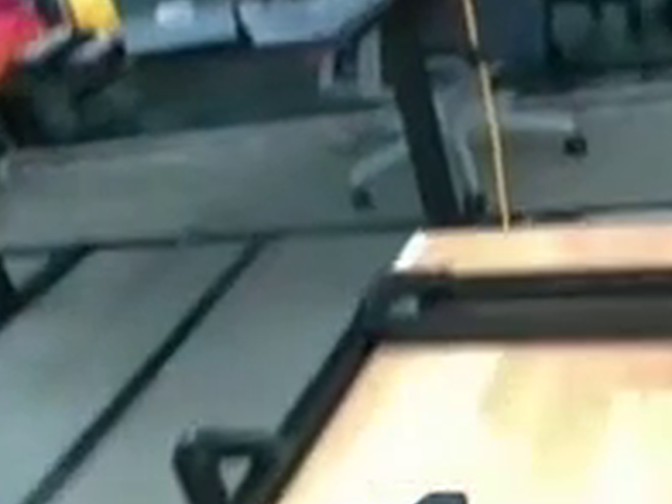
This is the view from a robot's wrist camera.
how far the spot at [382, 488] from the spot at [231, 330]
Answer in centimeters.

218.9 centimeters

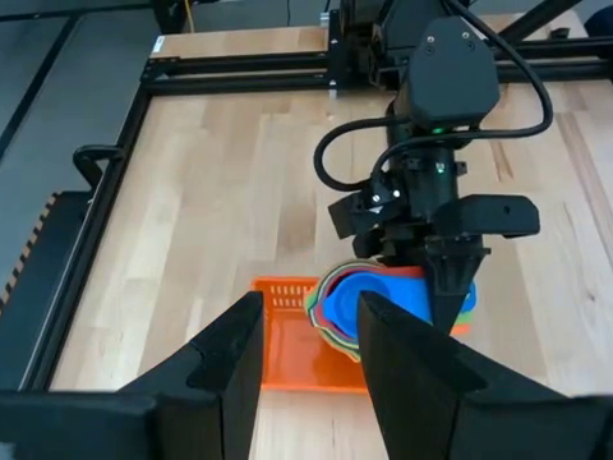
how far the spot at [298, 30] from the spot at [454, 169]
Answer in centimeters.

54.1 centimeters

